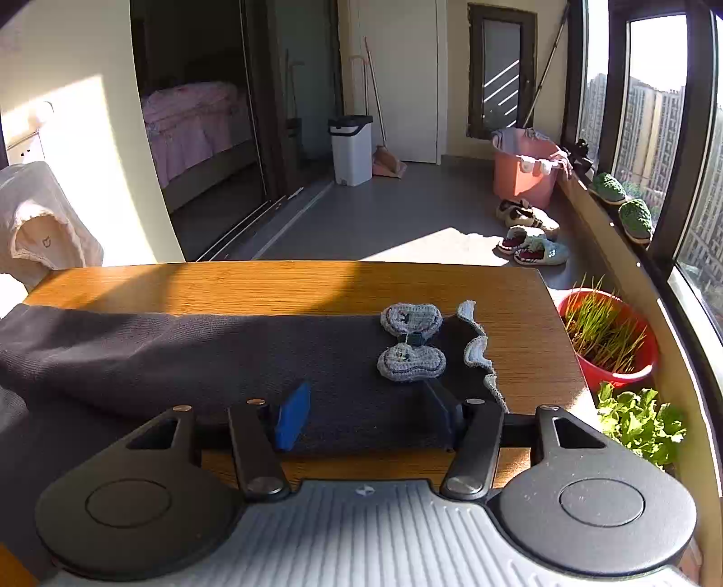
distance camera the spot at pixel (504, 253)
(in feet)

4.0

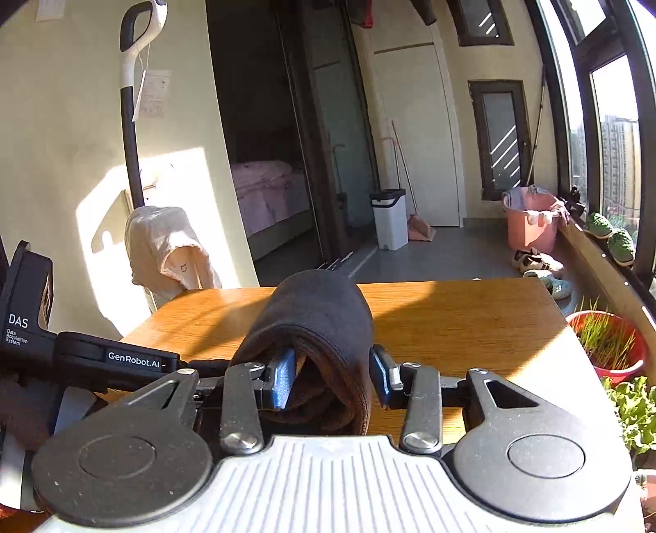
distance camera the spot at pixel (468, 107)
(in feet)

6.2

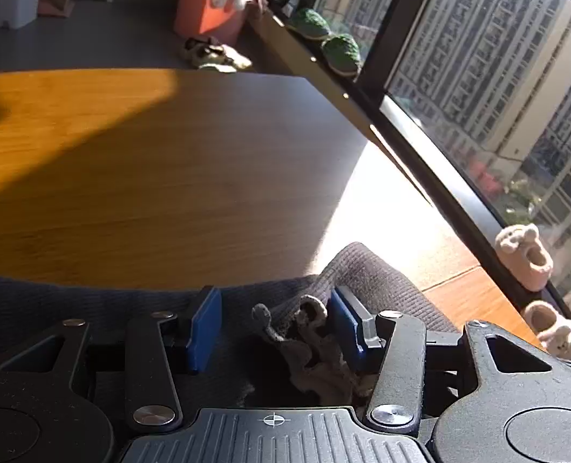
distance camera the spot at pixel (174, 30)
(in feet)

5.7

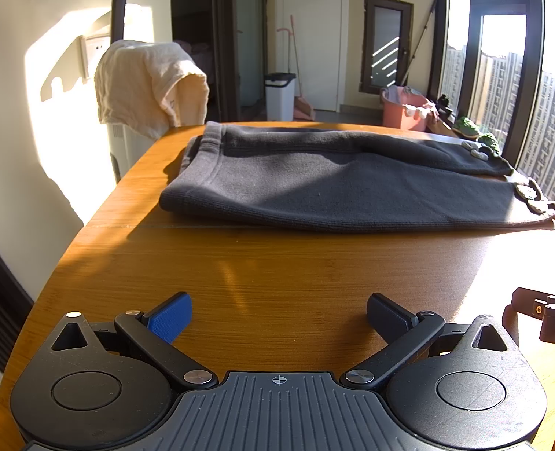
distance camera the spot at pixel (82, 63)
(in feet)

1.3

